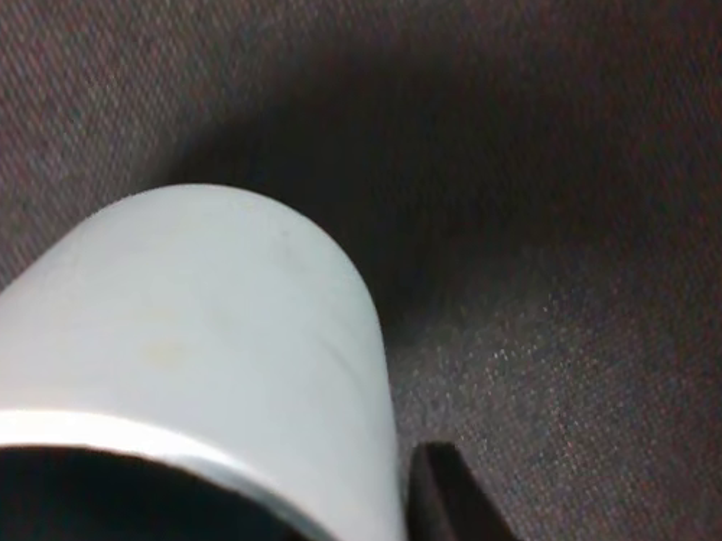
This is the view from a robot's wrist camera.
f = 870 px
<question>Check whether the distance from the camera to pixel (279, 185) exceeds 0.25 m. True or false?</question>
<answer>false</answer>
<question>If you measured straight from pixel (406, 295) to pixel (279, 185) with a ruler, what would you get? Tell me briefly.</question>
<answer>0.038 m or so.</answer>
<question>Where along the depth axis is pixel (406, 295), counting from the camera? Tell me briefly.</question>
<answer>I'd say 0.202 m.</answer>
<question>Tell me the distance from the camera to pixel (578, 39). Tell me briefly.</question>
<answer>I'd say 0.202 m.</answer>
<question>What's the depth to pixel (698, 391)? Tell me briefly.</question>
<answer>Pixel (698, 391) sits about 0.213 m away.</answer>
<question>Give the depth of pixel (669, 472) relative to the camera. Tell me briefly.</question>
<answer>0.214 m.</answer>
<question>Report the point-to-point distance between pixel (578, 39) and pixel (698, 391). Tell me briefly.</question>
<answer>Approximately 0.089 m.</answer>
<question>Tell me how far into the scene pixel (702, 445) sits, measured from the camera. Tell me briefly.</question>
<answer>Estimated at 0.214 m.</answer>
